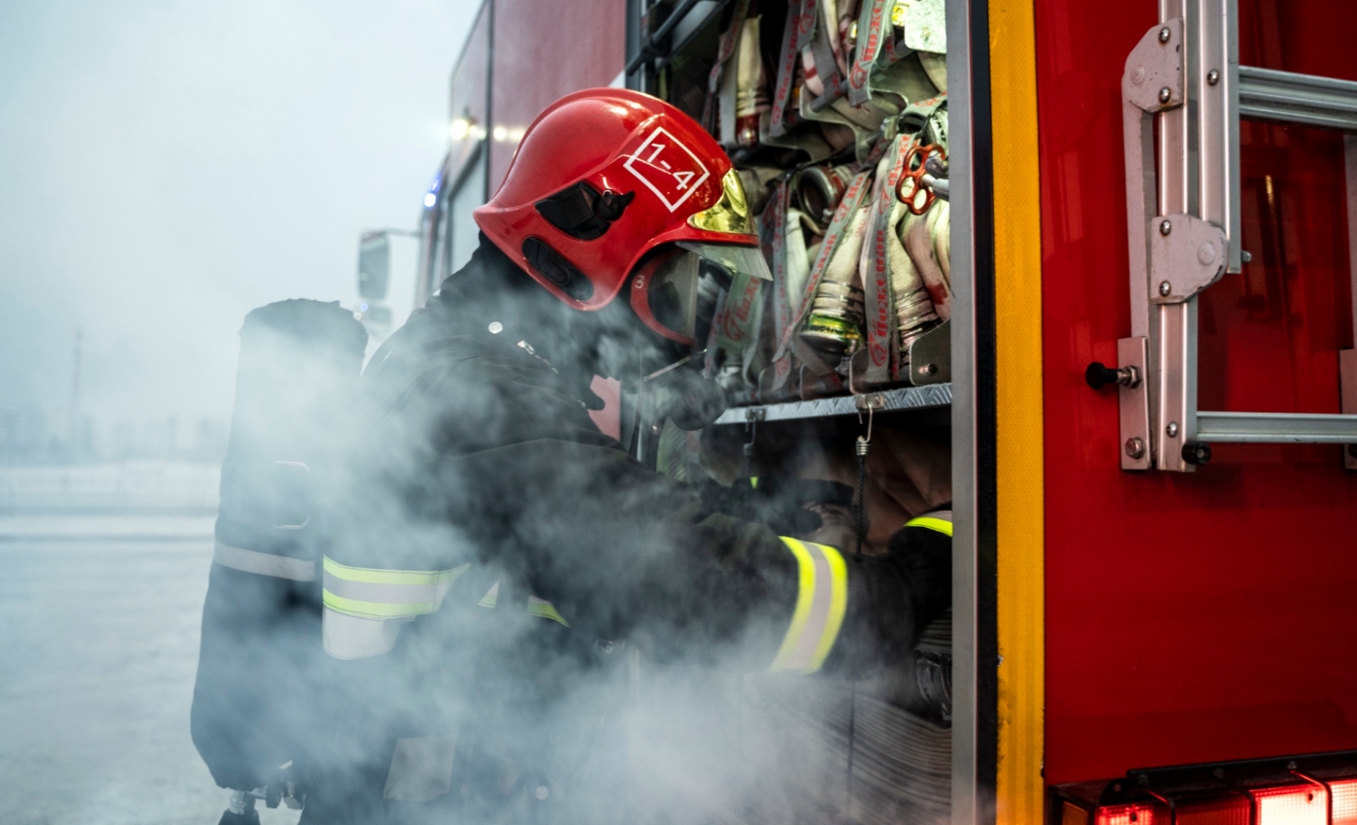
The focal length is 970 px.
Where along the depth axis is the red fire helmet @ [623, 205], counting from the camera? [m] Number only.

1.167

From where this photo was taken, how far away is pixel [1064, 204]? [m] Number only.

0.763

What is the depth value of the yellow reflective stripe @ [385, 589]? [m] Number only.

0.932

